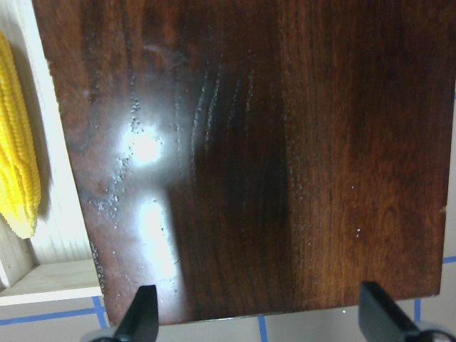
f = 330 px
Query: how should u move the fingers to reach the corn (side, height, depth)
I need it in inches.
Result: left 7.9 in / up 1.5 in / forward 5.3 in
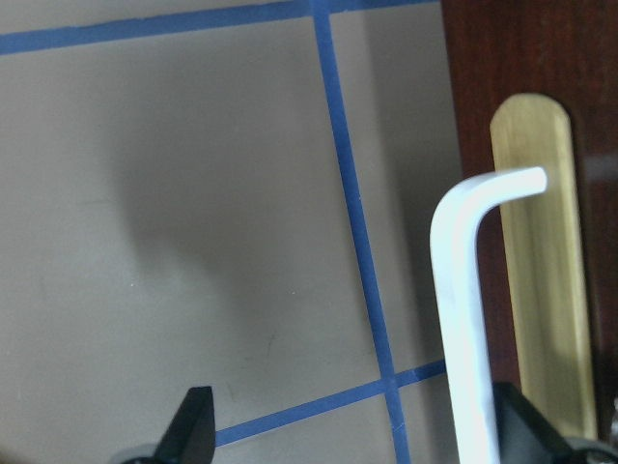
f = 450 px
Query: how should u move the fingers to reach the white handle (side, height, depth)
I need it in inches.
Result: right 1.2 in / up 2.7 in / back 1.1 in
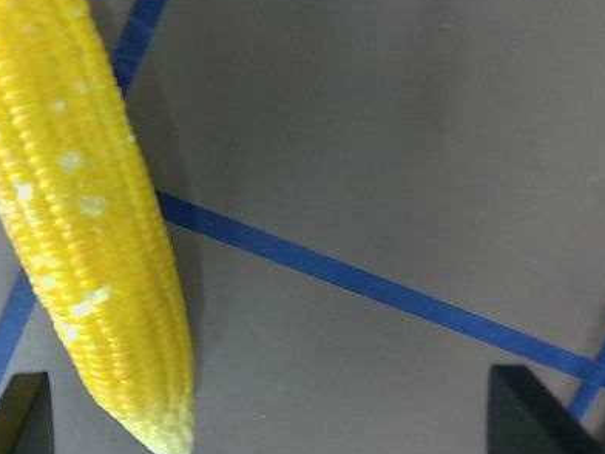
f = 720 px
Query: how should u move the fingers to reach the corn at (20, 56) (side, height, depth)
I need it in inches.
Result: left 2.6 in / up 2.9 in / forward 1.9 in
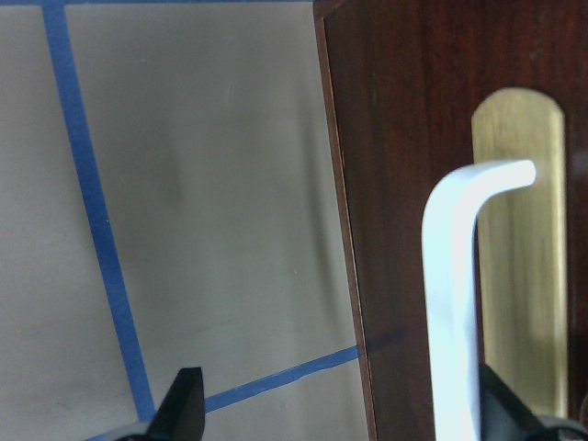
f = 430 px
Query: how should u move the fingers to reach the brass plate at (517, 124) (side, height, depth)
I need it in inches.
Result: right 2.2 in / up 3.6 in / back 0.7 in
